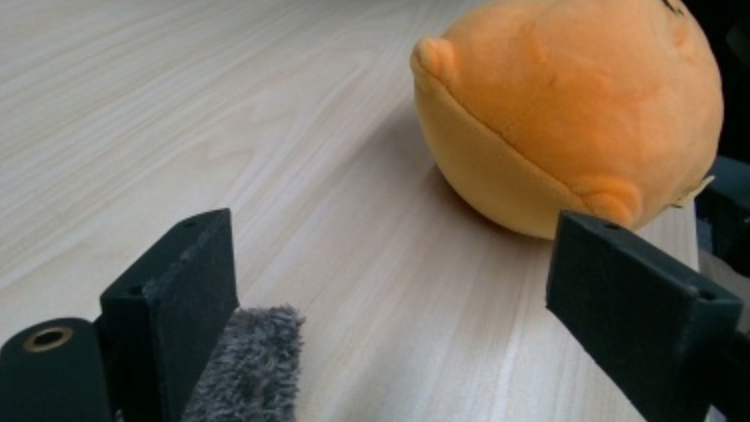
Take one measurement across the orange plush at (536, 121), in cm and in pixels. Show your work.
Physical size ~ 12.0 cm
Edges: (432, 150), (716, 72)
Apparent size = sqrt((716 - 432)**2 + (150 - 72)**2) = 295 px
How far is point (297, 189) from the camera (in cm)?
21.7
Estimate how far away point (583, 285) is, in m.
0.09
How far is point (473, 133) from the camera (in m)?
0.17
